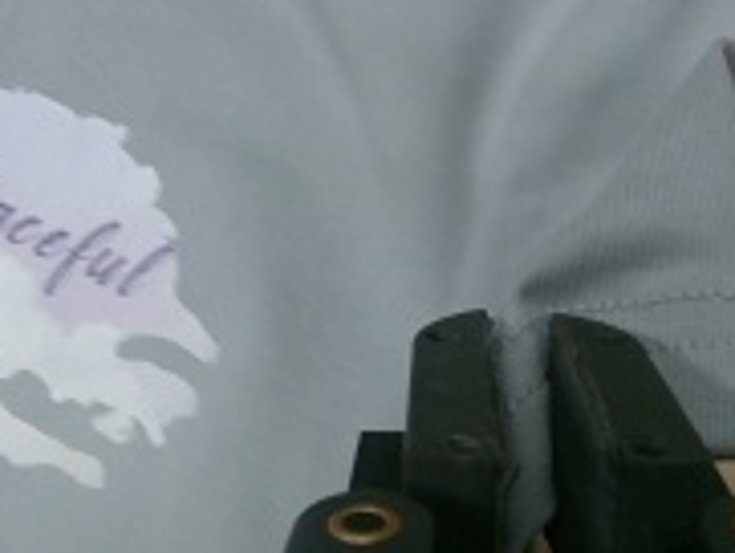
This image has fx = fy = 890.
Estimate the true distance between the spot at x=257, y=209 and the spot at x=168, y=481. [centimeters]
Straight line: 6.1 cm.
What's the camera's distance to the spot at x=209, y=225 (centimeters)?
It's 19.9 cm away.
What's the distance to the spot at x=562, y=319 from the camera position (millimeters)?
Maybe 117 mm.
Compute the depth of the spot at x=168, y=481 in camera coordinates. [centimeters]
It's roughly 18.0 cm from the lens.
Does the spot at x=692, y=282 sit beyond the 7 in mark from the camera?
No.
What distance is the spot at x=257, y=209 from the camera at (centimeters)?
The depth is 19.7 cm.
